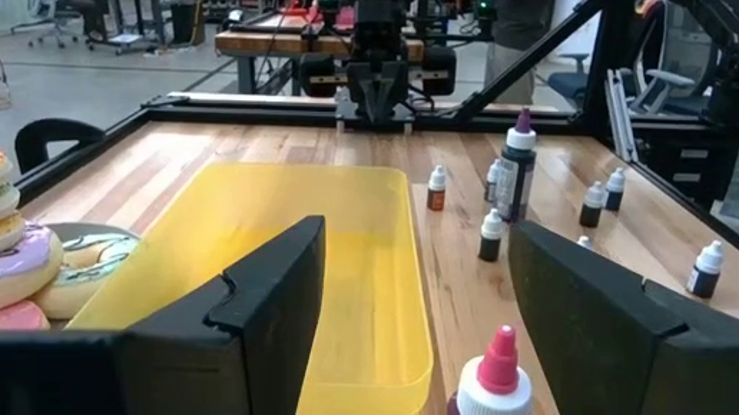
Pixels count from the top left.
(1) Coming at the white cap located at column 711, row 258 from the side nearest the gripper: is that from the right or left in the image?
Solution: left
(2) Taking error as where the robot ended minus where it should be, in image x increasing rightward: if it should be at the pink-capped bottle located at column 493, row 392 but ended at the white cap located at column 711, row 258, is the error negative or positive?
Solution: positive
(3) If this scene were split into depth-ordered layers for compositing, would the layer for the pink-capped bottle located at column 493, row 392 sit below the layer for the white cap located at column 711, row 258?
Solution: no
(4) Judging sizes from this photo as if everything were the same distance away, would you underestimate or overestimate the size of the pink-capped bottle located at column 493, row 392 relative to the white cap located at column 711, row 258?
Solution: overestimate
